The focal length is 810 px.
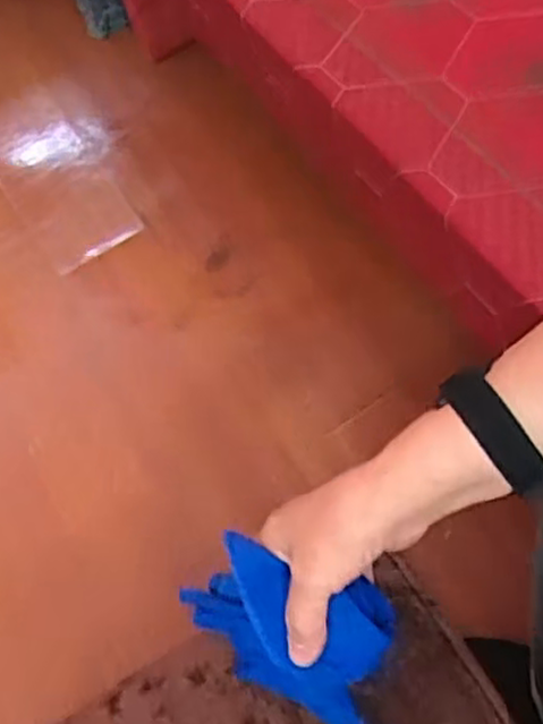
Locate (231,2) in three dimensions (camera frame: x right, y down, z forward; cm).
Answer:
(-3.8, -33.8, 73.8)

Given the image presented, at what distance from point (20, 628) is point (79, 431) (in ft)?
0.695

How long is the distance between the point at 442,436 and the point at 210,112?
0.871 meters

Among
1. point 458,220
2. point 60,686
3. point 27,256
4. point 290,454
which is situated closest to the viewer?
point 458,220

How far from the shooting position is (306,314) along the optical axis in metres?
1.021

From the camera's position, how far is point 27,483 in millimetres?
919

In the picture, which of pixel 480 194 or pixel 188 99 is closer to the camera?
pixel 480 194

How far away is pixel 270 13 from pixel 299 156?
275mm

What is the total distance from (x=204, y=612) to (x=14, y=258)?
77.8 cm

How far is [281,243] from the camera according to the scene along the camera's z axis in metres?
1.020

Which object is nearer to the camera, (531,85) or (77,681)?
(531,85)

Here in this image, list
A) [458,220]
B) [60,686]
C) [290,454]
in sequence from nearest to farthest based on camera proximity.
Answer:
[458,220]
[60,686]
[290,454]

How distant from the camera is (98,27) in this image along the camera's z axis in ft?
3.897

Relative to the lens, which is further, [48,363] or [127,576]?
[48,363]

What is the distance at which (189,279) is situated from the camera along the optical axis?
41.42 inches

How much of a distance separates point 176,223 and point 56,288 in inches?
7.12

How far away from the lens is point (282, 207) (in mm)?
1012

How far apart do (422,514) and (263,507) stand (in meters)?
0.520

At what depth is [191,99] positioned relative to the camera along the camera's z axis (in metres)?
1.168

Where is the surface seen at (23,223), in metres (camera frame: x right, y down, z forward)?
(-0.344, -0.196, 1.150)

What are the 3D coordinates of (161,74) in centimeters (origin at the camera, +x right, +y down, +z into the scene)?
(-16.2, -42.5, 117.7)

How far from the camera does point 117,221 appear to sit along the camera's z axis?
1129 mm

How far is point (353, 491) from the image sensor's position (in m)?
0.409
